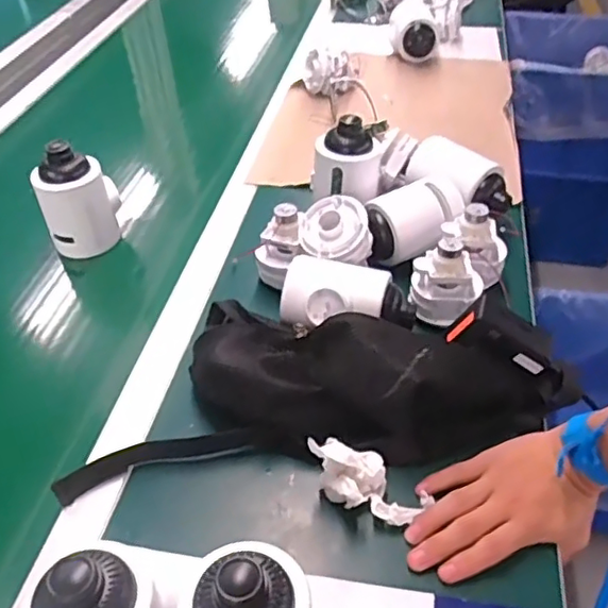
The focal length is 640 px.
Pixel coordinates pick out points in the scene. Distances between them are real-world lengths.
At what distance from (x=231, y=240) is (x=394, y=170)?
22.2cm

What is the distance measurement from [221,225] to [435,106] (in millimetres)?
434

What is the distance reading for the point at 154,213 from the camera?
6.694ft

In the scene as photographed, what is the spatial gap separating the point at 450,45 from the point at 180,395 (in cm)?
89.0

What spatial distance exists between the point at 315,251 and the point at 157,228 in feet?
4.96

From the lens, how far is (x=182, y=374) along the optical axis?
0.59 meters

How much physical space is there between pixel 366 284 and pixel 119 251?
344 mm

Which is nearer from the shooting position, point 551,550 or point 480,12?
point 551,550

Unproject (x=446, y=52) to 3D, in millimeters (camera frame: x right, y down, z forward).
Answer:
(250, -438, 1141)

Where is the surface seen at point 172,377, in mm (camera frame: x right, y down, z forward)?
(-123, 69, 592)

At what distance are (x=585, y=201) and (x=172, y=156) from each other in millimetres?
1211

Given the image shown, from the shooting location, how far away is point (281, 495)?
1.678 ft

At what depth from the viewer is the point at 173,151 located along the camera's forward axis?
1.98 meters

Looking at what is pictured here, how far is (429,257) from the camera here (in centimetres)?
63.1

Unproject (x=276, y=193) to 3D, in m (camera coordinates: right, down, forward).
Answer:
(-0.036, -0.144, 0.852)

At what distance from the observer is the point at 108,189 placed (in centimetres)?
74.0

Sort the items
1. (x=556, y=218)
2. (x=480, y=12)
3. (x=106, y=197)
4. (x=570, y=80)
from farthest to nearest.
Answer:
(x=556, y=218), (x=570, y=80), (x=480, y=12), (x=106, y=197)

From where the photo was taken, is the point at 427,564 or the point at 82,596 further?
the point at 427,564

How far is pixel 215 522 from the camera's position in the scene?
0.50m

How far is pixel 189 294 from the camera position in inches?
26.91

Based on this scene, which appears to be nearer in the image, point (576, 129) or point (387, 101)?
point (387, 101)

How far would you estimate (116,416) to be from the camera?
57.2 cm

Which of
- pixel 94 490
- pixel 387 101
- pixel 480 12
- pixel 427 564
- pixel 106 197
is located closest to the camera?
pixel 427 564
